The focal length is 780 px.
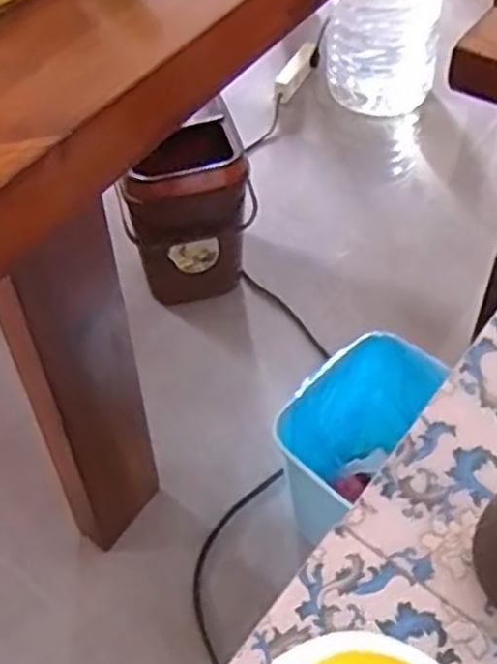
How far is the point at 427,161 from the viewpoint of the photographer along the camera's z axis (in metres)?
1.81

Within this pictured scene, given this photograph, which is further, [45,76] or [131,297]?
[131,297]

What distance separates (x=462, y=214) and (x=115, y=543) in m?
0.83

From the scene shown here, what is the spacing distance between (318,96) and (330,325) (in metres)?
0.70

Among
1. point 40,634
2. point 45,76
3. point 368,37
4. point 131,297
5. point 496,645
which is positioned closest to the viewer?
point 496,645

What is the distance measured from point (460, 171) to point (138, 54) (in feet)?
4.59

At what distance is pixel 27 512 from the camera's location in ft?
3.62

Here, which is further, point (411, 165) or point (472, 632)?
point (411, 165)

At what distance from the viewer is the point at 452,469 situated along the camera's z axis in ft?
1.74

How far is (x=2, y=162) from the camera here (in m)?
0.48

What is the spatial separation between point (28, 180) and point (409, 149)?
4.524 feet

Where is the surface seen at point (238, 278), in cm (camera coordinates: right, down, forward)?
(-1.8, -9.1, 130.6)

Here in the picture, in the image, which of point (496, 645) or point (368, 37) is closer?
point (496, 645)

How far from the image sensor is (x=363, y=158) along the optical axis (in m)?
1.68

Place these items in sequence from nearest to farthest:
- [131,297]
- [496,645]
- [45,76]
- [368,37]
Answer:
[496,645], [45,76], [131,297], [368,37]

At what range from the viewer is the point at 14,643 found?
1.00m

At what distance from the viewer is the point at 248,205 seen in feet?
3.99

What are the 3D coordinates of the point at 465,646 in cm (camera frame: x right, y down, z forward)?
(12.0, 17.4, 46.5)

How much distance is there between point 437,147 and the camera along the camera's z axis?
70.81 inches

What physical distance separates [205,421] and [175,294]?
8.51 inches

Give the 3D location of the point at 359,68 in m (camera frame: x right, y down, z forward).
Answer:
(0.245, -0.582, 1.699)

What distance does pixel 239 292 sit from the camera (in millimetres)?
1344

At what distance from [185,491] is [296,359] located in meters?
0.30
